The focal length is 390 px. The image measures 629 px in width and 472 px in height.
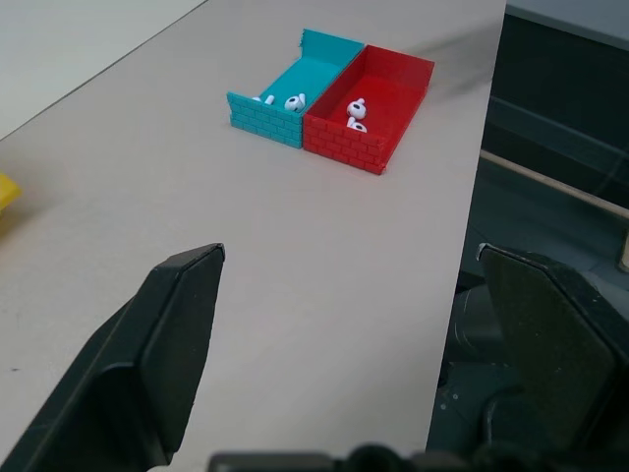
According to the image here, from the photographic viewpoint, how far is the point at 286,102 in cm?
34.8

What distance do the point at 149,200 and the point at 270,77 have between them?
189mm

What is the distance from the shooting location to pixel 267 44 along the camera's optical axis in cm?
43.2

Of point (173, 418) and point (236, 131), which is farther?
point (236, 131)

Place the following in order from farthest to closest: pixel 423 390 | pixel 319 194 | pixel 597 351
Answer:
pixel 319 194 → pixel 423 390 → pixel 597 351

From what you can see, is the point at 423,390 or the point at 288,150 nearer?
the point at 423,390

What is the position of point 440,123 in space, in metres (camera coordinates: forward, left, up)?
(0.358, -0.117, 0.106)

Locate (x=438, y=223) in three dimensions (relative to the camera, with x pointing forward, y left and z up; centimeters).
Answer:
(28.3, -9.0, 1.0)

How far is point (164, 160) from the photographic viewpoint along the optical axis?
0.311 meters

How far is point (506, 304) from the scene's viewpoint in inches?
3.51

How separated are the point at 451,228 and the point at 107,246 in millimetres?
238

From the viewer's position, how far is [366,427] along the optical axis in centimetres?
19.4

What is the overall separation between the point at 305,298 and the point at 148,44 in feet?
1.172

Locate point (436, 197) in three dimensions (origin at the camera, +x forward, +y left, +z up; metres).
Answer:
(0.299, -0.094, 0.031)

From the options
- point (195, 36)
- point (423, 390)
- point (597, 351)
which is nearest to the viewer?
point (597, 351)

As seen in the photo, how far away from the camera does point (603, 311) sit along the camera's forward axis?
0.067m

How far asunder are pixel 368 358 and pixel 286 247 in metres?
0.091

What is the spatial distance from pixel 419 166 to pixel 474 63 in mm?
199

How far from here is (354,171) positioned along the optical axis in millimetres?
313

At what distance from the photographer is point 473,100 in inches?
15.14

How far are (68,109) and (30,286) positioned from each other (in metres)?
0.191

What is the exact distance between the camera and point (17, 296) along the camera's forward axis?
0.232 metres

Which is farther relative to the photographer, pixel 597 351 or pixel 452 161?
pixel 452 161
